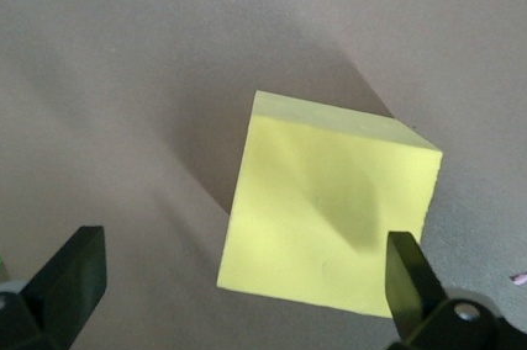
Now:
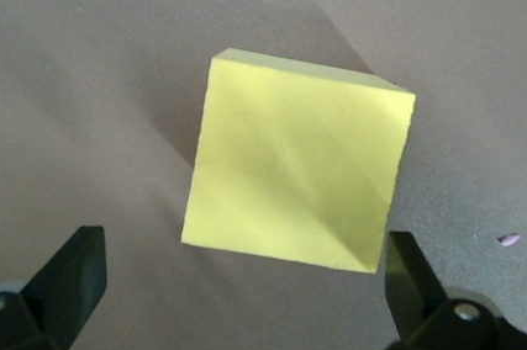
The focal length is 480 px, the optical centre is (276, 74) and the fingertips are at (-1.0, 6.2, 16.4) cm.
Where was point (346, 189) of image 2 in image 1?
[375, 238]
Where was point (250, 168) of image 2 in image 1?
[285, 217]
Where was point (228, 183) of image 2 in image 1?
[264, 230]
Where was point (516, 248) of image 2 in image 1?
out of view
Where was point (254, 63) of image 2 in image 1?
[291, 115]
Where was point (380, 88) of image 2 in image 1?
[412, 145]
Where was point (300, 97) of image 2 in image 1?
[335, 151]
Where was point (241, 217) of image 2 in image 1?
[274, 264]
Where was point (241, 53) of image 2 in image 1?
[273, 99]
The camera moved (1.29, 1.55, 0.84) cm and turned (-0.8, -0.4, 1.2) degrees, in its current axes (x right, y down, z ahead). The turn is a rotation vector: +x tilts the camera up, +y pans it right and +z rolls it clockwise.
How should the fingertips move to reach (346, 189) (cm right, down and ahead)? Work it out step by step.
In image 1: (375, 238)
Lens distortion: small
Corrected for the turn = (375, 238) rotated by (0.8, 0.4, -1.2) degrees = (381, 229)
Disparity in y = 229 - 189 = 40 px
Pixels from centre = 229 - 74 = 155 px
Depth = (focal length × move down - pixels from centre × move ahead) / disparity = (480 × 1.55 - 155 × 0.84) / 40 = (744 - 130.2) / 40 = 613.8 / 40 = 15.3 cm
Right of the camera = (x - centre x) × depth / focal length = (346 - 276) × 15.3 / 480 = 2.2 cm
Down from the camera = (y - centre y) × depth / focal length = (189 - 74) × 15.3 / 480 = 3.7 cm
From the fingertips = (right, down, depth) - fingertips = (2.2, 3.7, 15.3) - (-1.0, 6.2, 16.4) = (3.2, -2.5, -1.1) cm
If I closed now, would that point be between the fingertips? no
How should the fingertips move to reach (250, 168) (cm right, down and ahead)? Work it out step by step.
In image 1: (285, 217)
Lens distortion: small
Corrected for the turn = (285, 217) rotated by (0.8, 0.4, -1.2) degrees = (291, 210)
Disparity in y = 210 - 168 = 42 px
Pixels from centre = 210 - 74 = 136 px
Depth = (focal length × move down - pixels from centre × move ahead) / disparity = (480 × 1.55 - 136 × 0.84) / 42 = (744 - 114.24) / 42 = 629.76 / 42 = 15.0 cm
Right of the camera = (x - centre x) × depth / focal length = (250 - 276) × 15.0 / 480 = -0.8 cm
Down from the camera = (y - centre y) × depth / focal length = (168 - 74) × 15.0 / 480 = 2.9 cm
From the fingertips = (right, down, depth) - fingertips = (-0.8, 2.9, 15.0) - (-1.0, 6.2, 16.4) = (0.2, -3.3, -1.4) cm
If I closed now, would that point be between the fingertips? no
